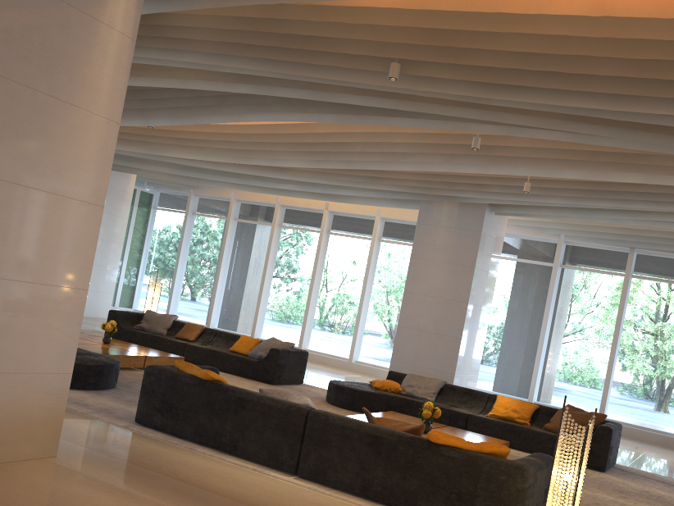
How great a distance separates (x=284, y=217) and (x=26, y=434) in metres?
12.8

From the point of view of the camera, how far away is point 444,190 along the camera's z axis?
38.7 feet

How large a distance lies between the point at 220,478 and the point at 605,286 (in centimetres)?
1027

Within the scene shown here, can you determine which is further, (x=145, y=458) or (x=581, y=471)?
(x=145, y=458)

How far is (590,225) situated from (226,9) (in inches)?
354

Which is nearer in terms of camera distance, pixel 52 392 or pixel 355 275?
pixel 52 392

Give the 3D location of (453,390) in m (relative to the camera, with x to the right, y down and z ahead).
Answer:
(1.71, 2.03, 10.56)

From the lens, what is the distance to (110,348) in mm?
10504

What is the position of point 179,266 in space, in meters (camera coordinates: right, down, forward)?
(-4.04, 0.37, 19.01)

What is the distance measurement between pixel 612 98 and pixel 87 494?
16.4 feet

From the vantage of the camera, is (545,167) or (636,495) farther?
(545,167)

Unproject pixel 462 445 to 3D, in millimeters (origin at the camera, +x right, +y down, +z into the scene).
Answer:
(945, 1447, 5336)

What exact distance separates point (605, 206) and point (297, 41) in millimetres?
5557

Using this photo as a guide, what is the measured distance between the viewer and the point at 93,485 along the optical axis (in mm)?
4893

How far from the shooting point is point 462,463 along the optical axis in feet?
17.2

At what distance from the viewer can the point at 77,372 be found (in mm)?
8075

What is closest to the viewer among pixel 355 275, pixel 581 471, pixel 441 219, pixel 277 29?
pixel 581 471

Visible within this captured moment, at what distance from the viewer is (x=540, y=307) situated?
1434cm

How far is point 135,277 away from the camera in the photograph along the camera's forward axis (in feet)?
63.9

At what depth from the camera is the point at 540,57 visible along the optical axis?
5966 mm

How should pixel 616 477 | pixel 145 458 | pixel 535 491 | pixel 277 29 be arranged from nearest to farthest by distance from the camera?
1. pixel 535 491
2. pixel 145 458
3. pixel 277 29
4. pixel 616 477

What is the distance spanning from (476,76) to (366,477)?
348 centimetres

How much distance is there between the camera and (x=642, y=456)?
10.9m
